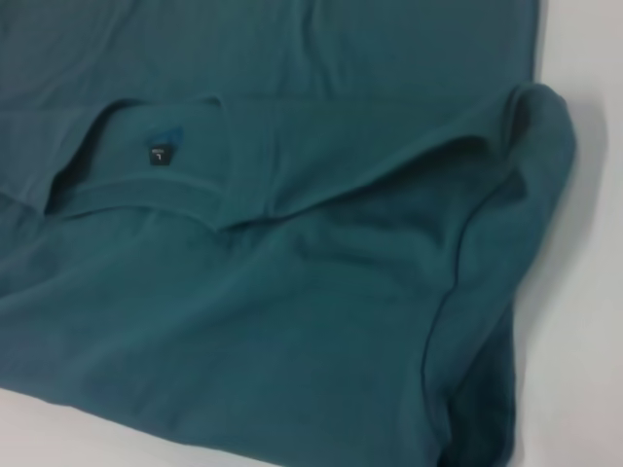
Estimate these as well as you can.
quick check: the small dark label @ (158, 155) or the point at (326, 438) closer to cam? the point at (326, 438)
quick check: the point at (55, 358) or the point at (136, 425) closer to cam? the point at (136, 425)
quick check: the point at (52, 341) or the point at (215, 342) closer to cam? the point at (215, 342)
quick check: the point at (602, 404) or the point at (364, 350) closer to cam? the point at (602, 404)
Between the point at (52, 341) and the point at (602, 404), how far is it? 30 centimetres
